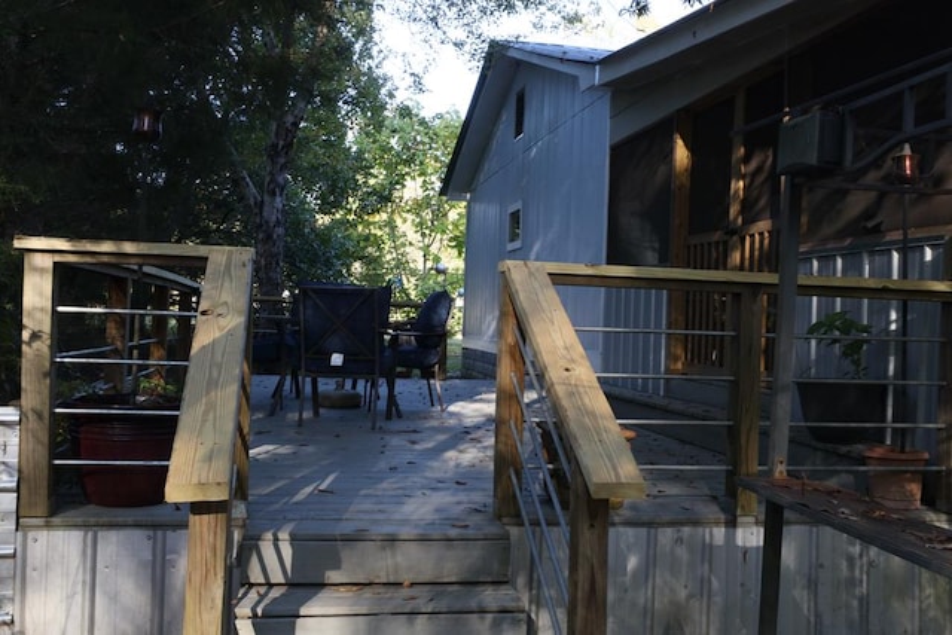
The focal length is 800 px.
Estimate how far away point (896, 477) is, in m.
3.182
